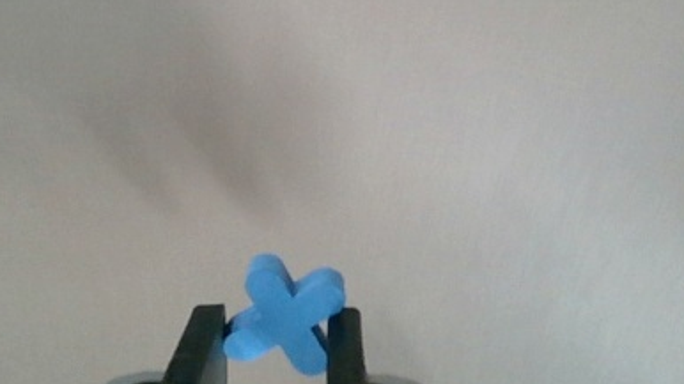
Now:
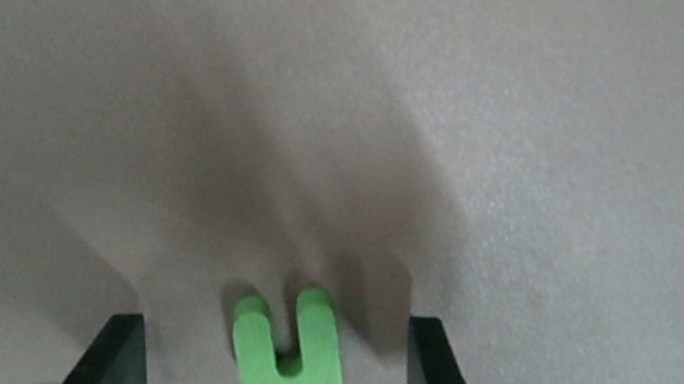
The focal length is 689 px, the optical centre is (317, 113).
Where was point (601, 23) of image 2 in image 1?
[560, 349]
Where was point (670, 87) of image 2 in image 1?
[611, 381]
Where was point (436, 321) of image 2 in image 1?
on the gripper
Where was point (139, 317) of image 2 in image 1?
on the gripper
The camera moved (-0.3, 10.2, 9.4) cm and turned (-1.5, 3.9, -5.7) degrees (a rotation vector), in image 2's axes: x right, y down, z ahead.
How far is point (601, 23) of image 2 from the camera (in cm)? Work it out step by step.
Same point in image 1: (560, 349)
Lens distortion: small
Corrected for the turn = (560, 349) rotated by (1.5, -3.9, 5.7) degrees = (484, 344)
Disparity in y = 344 - 23 = 321 px
Pixels from centre = 344 - 113 = 231 px
Depth = (focal length × move down - pixels from centre × move ahead) / disparity = (689 × 10.2 - 231 × 9.4) / 321 = (7027.8 - 2171.4) / 321 = 4856.4 / 321 = 15.1 cm
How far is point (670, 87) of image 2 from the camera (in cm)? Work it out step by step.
Same point in image 1: (611, 381)
Lens distortion: small
Corrected for the turn = (611, 381) rotated by (1.5, -3.9, 5.7) degrees = (529, 379)
Disparity in y = 379 - 87 = 292 px
Pixels from centre = 379 - 113 = 266 px
Depth = (focal length × move down - pixels from centre × move ahead) / disparity = (689 × 10.2 - 266 × 9.4) / 292 = (7027.8 - 2500.4) / 292 = 4527.4 / 292 = 15.5 cm
